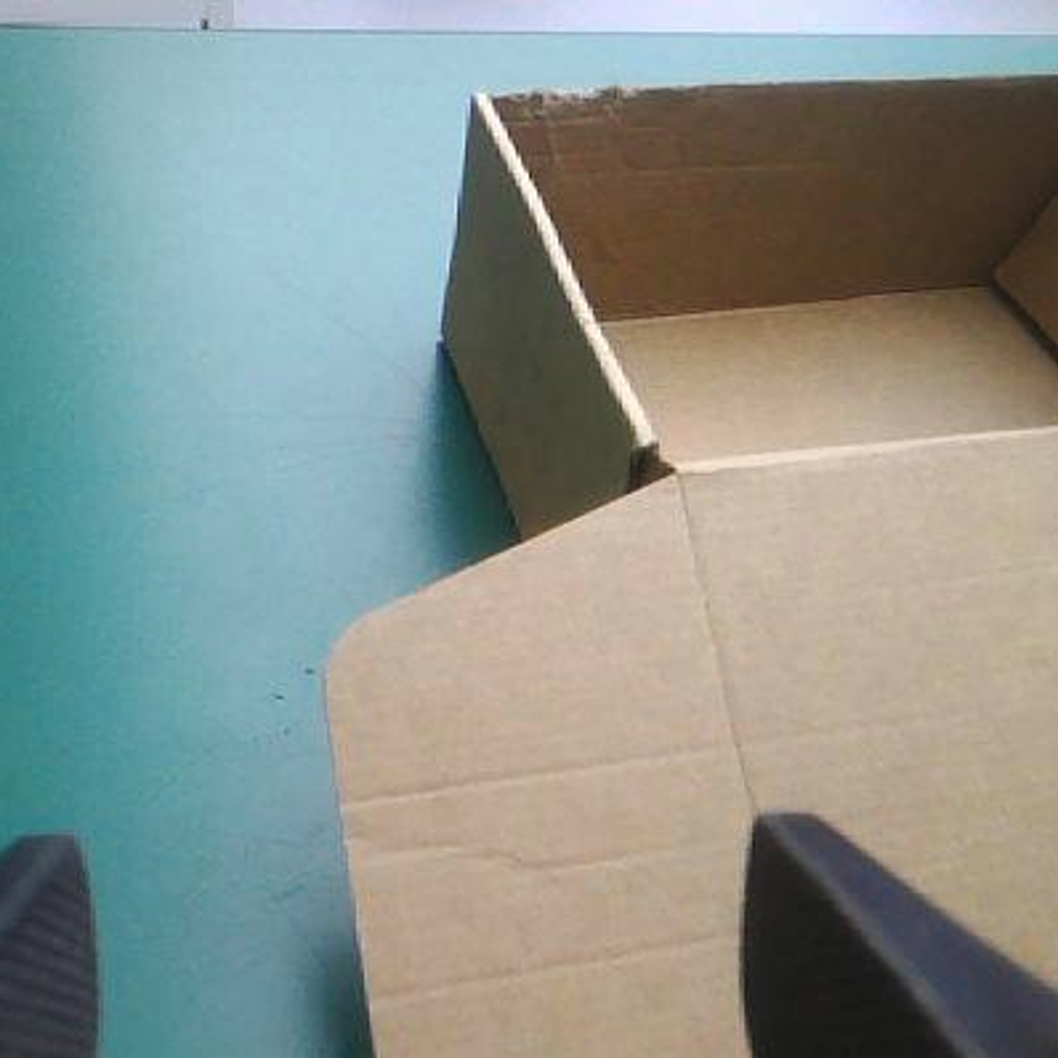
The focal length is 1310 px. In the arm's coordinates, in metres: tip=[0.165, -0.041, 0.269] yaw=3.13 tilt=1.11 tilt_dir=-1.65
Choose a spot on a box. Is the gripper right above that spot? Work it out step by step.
Box: pixel (937, 610)
Spot straight below the gripper: below the picture
Gap right in the picture ≈ 0.124 m
Gap up in the picture ≈ 0.123 m
Picture right, in the arm's axes = (cos(yaw), sin(yaw)) = (cos(3.13), sin(3.13)) = (-1.000, 0.012)
Picture up, in the arm's axes = (-sin(yaw), cos(yaw)) = (-0.012, -1.000)
Move = gap right × picture right + gap up × picture up = 0.124 × (-1.000, 0.012) + 0.123 × (-0.012, -1.000) = (-0.125, -0.122) m
Target = tip + move = (0.165, -0.041) + (-0.125, -0.122) = (0.040, -0.163) m
Distance to move = √((-0.125)² + (-0.122)²) = 0.175 m
Lined up (within 0.02 m)? 0.175 ≥ 0.02, so no
